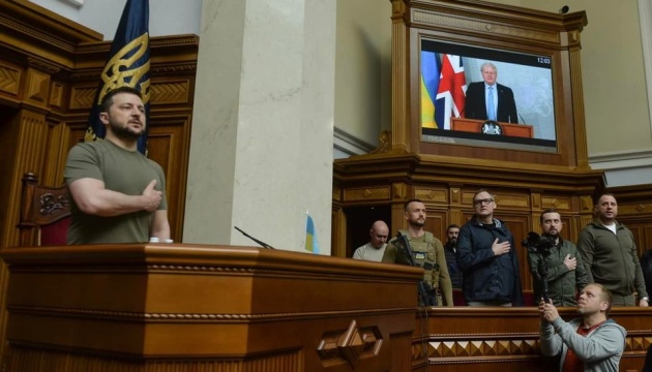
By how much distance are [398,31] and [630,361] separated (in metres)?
4.99

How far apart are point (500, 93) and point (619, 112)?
221 cm

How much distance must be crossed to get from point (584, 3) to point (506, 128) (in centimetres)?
307

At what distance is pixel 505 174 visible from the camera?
723cm

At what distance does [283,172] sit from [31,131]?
6.49ft

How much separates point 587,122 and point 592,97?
1.29 ft

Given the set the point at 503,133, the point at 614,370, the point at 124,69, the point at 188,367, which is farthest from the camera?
the point at 503,133

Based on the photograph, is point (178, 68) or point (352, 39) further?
point (352, 39)

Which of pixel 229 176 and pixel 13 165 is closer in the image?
pixel 229 176

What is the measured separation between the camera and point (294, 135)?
318cm

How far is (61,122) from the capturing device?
4125mm

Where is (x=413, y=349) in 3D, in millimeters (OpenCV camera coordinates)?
(419, 786, 2742)

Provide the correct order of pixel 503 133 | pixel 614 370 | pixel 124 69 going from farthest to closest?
pixel 503 133
pixel 124 69
pixel 614 370

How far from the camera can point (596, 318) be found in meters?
3.00

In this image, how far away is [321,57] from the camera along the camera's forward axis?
366 cm

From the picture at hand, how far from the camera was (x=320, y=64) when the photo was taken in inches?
143

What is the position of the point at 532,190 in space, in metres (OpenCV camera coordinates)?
(2.65, 0.06, 7.33)

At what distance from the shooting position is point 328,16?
150 inches

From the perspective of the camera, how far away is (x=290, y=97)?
10.5ft

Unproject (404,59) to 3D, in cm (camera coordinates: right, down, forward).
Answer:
(100, -162, 730)

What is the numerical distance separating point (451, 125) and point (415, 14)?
1.55 meters

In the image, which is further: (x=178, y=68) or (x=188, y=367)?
(x=178, y=68)

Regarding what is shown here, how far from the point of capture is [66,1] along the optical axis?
4270 mm
